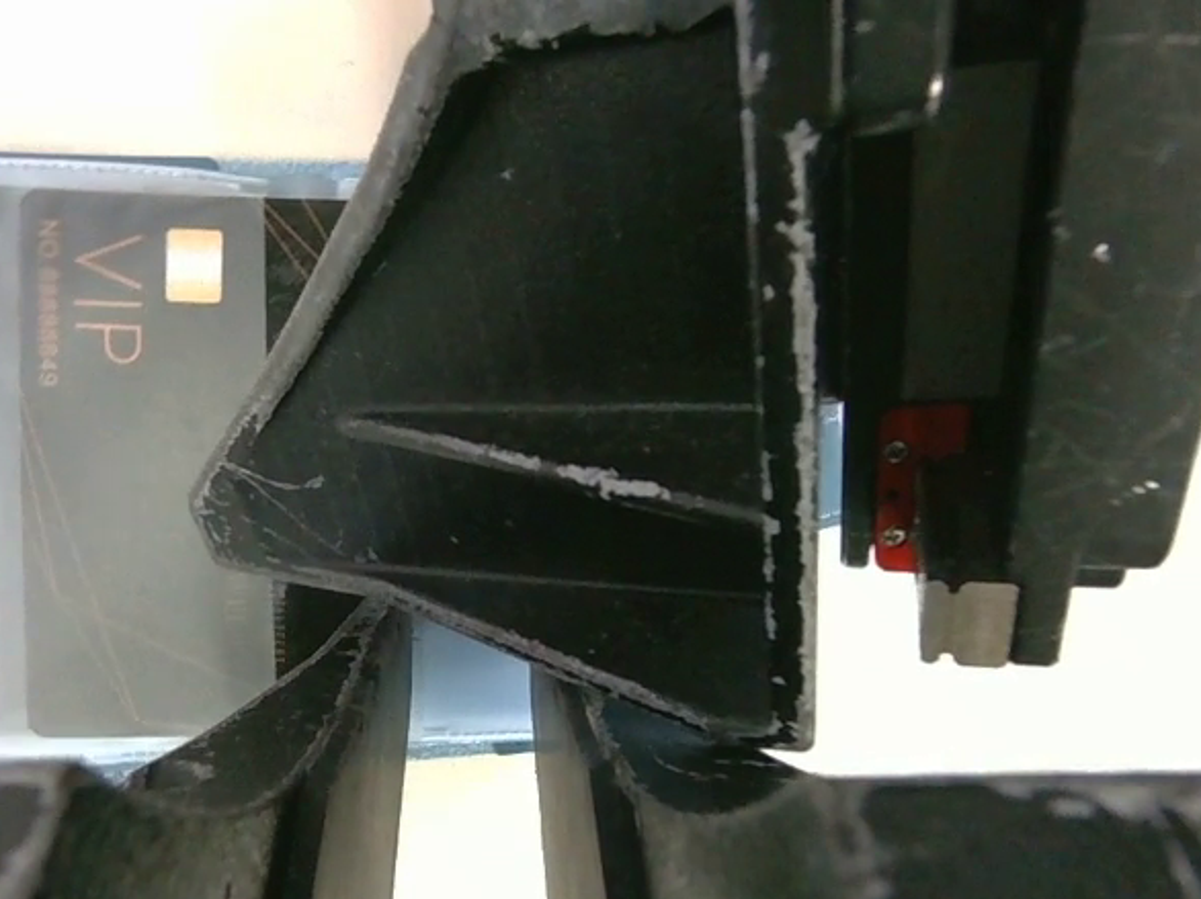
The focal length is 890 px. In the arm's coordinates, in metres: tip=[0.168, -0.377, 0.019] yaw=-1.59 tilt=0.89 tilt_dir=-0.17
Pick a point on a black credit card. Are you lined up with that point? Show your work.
Black credit card: at (142, 265)
Going straight down, the gripper lands at: (458, 599)
Error right in the picture ~ -0.053 m
Error up in the picture ~ 0.057 m
Picture right, in the arm's axes = (cos(yaw), sin(yaw)) = (cos(-1.59), sin(-1.59)) = (-0.019, -1.000)
Picture up, in the arm's axes = (-sin(yaw), cos(yaw)) = (1.000, -0.019)
Move = error right * picture right + error up * picture up = -0.053 * (-0.019, -1.000) + 0.057 * (1.000, -0.019) = (0.058, 0.052) m
Target = tip + move = (0.168, -0.377) + (0.058, 0.052) = (0.226, -0.325) m
Length of the move = sqrt(0.058**2 + 0.052**2) = 0.078 m
Lined up (within 0.02 m)? 0.078 >= 0.02, so no
